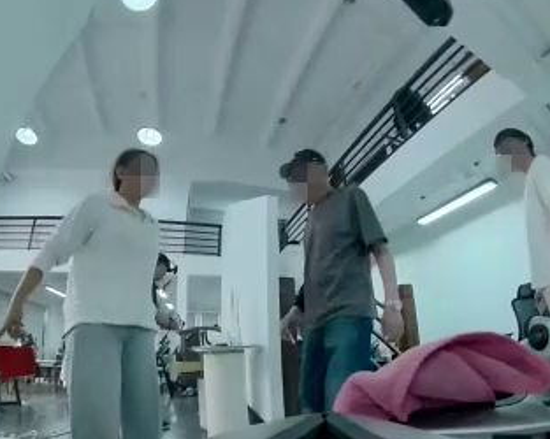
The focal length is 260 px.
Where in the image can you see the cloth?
(441, 374)

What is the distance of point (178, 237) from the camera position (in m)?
5.691

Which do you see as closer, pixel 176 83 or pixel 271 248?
pixel 271 248

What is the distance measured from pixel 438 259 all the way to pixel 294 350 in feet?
9.211

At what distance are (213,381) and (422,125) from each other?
328.3cm

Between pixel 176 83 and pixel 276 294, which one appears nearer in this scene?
pixel 276 294

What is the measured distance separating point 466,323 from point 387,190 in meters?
2.118

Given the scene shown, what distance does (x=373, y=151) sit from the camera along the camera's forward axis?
3.692 m

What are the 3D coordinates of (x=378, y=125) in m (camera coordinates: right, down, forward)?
(1.429, -1.411, 3.693)

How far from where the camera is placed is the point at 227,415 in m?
1.362

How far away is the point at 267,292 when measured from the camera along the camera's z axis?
2.026 meters

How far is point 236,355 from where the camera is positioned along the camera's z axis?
5.218 feet

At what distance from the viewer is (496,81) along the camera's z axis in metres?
1.707

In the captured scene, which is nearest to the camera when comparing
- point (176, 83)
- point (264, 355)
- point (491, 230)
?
point (264, 355)

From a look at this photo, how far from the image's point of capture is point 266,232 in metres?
2.288

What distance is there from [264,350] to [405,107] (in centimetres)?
321.1

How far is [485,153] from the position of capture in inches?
91.27

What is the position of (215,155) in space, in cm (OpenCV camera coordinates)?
(-141.2, -153.3, 653.0)
